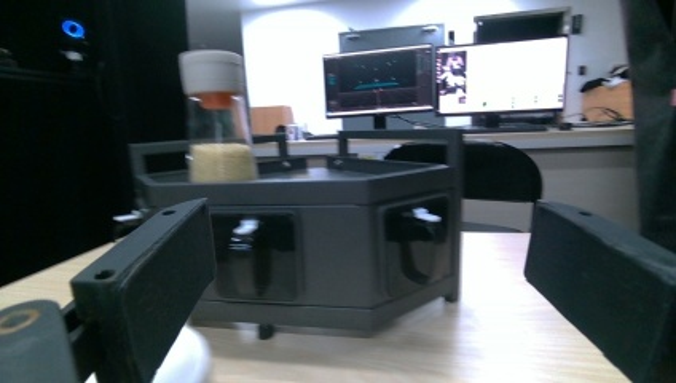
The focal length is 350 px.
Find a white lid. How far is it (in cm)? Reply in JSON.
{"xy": [212, 67], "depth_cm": 31.9}
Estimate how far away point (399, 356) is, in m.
0.263
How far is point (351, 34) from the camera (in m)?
3.993
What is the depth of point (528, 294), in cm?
35.4
